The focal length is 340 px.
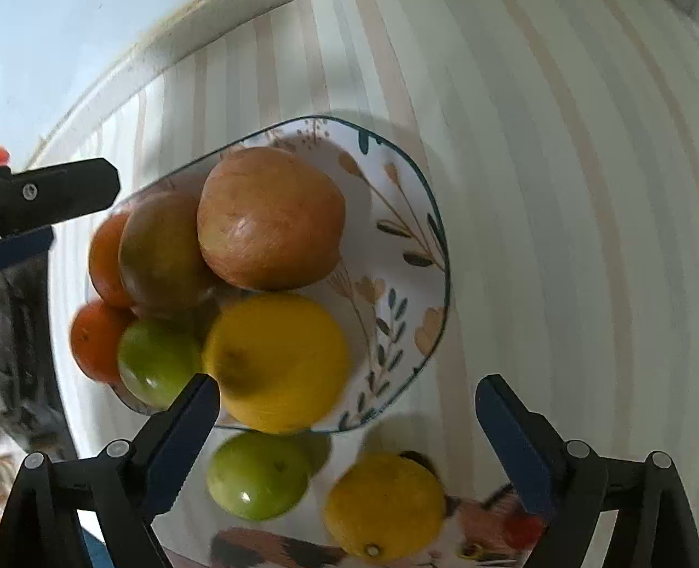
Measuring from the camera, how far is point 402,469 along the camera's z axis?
0.14 m

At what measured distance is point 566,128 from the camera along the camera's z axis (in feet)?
0.46

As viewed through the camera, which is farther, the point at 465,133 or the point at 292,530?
the point at 292,530

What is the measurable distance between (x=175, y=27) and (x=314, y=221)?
23.7 centimetres

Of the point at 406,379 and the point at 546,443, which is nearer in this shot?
the point at 546,443

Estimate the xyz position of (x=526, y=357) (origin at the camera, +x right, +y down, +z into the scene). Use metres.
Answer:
(0.087, 0.036, 0.148)

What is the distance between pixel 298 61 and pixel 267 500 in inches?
10.36

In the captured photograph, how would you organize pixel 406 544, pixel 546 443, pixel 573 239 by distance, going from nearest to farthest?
1. pixel 546 443
2. pixel 406 544
3. pixel 573 239

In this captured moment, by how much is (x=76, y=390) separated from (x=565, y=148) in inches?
19.39

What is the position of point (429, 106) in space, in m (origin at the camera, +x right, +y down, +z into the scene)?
(0.044, -0.098, 0.165)

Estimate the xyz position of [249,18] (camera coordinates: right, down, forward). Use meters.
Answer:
(-0.082, -0.219, 0.207)

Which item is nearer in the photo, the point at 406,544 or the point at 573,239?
the point at 406,544

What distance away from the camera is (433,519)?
0.408 feet

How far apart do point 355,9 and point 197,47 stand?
0.14 meters

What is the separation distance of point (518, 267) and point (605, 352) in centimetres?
6.6

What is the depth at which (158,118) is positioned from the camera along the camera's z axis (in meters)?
0.24

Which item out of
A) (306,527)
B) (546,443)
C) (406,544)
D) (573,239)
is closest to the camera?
(546,443)

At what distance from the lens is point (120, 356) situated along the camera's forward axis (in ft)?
0.53

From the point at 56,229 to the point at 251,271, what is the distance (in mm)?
383

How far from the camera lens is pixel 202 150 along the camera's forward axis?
21.7cm

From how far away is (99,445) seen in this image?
0.887 feet

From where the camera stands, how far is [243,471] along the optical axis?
0.470 ft

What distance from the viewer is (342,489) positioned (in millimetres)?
136
